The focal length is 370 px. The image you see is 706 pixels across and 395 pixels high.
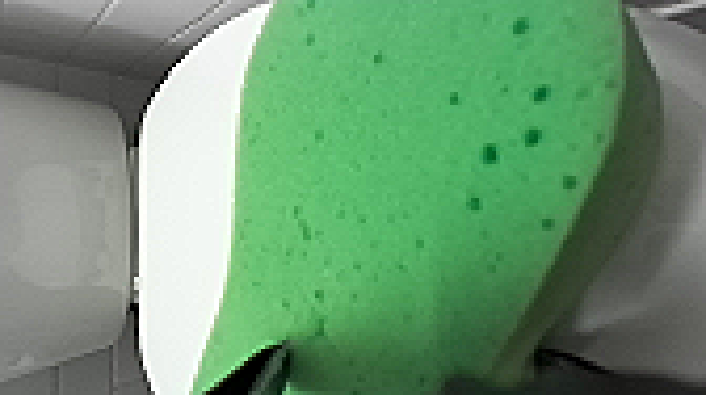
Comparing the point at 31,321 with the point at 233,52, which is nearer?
the point at 233,52

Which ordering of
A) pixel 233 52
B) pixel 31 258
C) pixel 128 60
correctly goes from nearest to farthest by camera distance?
pixel 233 52 < pixel 31 258 < pixel 128 60

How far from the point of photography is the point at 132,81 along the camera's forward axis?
628 millimetres

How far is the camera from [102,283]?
1.521 ft

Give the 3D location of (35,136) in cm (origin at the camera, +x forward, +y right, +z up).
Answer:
(42.4, -35.8, 7.5)

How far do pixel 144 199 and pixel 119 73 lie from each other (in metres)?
0.356

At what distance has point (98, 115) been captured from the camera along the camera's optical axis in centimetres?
49.0

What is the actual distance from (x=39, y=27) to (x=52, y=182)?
19.2 cm

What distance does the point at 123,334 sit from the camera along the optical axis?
0.633 meters

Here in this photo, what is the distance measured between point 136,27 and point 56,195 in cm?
22.1

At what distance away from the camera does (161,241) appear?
0.344m

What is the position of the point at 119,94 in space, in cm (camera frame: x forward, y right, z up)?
(61.7, -37.7, 18.0)

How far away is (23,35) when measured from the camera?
46.1 cm

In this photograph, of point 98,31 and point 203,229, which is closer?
point 203,229

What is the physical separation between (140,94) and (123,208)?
26.1 centimetres

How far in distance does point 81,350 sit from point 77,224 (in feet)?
0.609

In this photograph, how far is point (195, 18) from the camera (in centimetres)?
42.0

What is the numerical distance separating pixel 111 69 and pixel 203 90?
0.412 meters

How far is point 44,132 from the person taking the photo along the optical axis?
0.432m

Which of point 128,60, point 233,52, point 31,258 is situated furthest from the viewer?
point 128,60

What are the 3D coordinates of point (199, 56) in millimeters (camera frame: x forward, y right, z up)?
(290, -114, 114)

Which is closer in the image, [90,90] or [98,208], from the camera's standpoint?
[98,208]

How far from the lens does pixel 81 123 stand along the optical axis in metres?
0.467
